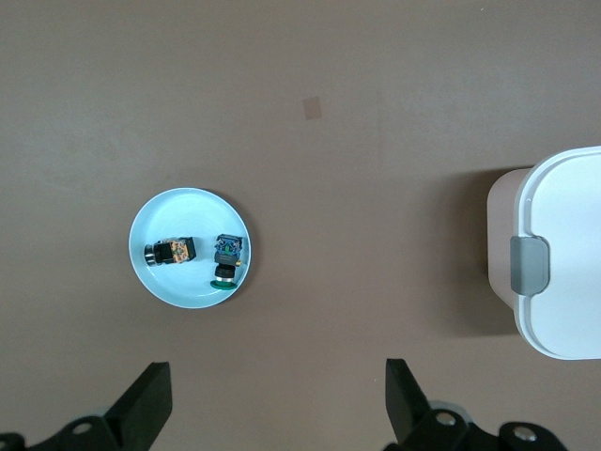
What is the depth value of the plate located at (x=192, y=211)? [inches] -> 21.6
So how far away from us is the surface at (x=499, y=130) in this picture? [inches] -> 20.2
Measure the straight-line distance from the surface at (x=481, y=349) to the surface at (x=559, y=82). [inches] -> 15.9
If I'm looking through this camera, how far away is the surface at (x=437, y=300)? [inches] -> 21.9
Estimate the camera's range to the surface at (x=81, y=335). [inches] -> 23.4
